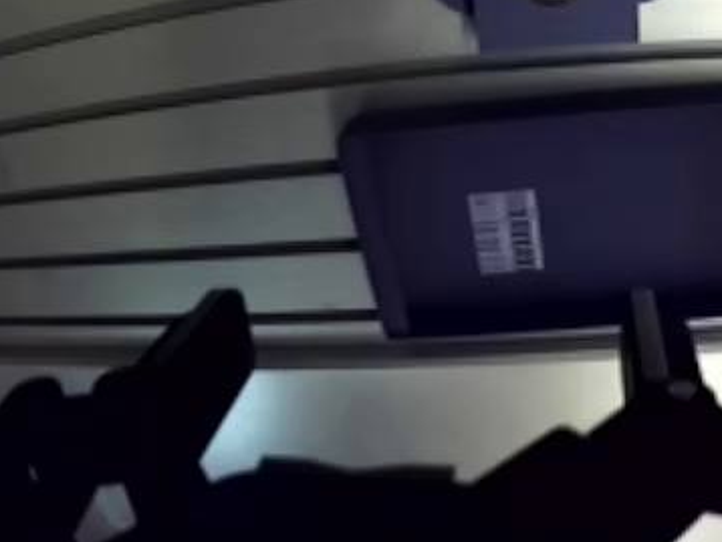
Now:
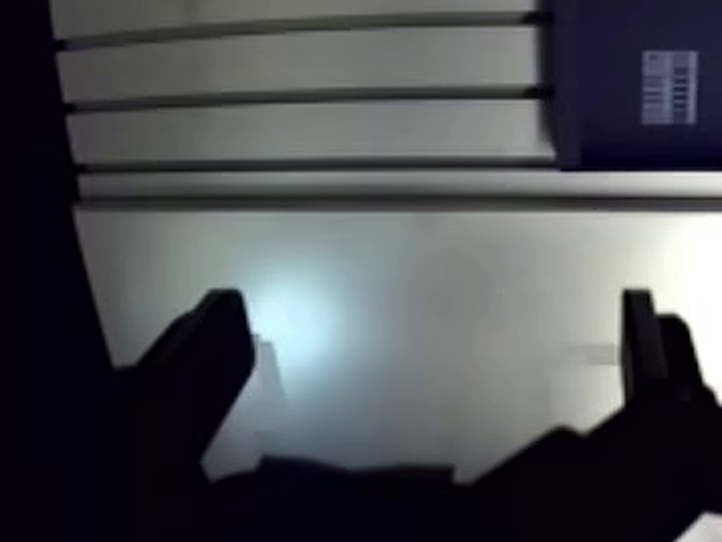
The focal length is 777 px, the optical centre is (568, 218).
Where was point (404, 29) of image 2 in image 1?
[206, 187]
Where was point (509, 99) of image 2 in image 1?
[331, 252]
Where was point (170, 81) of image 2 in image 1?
[11, 244]
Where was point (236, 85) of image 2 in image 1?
[68, 248]
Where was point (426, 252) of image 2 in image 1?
[283, 403]
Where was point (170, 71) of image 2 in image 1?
[8, 235]
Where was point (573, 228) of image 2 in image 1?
[426, 378]
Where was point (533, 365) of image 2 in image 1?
hidden
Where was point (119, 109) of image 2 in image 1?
out of view
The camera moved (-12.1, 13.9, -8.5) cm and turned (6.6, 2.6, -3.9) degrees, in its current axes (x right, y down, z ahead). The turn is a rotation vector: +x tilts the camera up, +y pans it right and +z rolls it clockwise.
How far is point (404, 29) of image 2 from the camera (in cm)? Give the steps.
In image 1: (206, 187)
Lens distortion: too large to triangulate
Estimated depth ≈ 49.2 cm
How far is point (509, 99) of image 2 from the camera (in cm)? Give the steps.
In image 1: (331, 252)
Lens distortion: too large to triangulate
Estimated depth ≈ 51.3 cm
